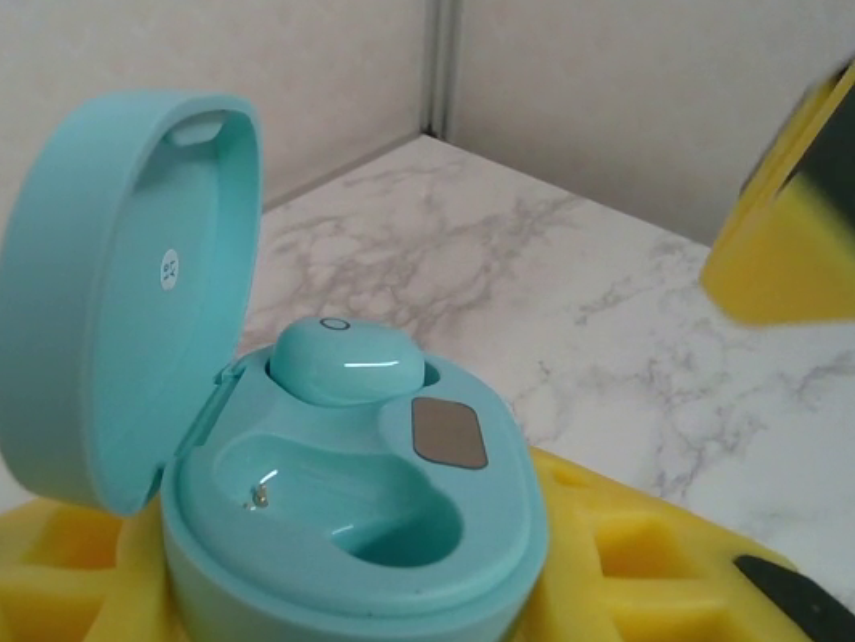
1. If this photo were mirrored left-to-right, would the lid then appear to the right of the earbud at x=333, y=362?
yes
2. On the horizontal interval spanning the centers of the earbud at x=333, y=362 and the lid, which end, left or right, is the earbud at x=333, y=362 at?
right
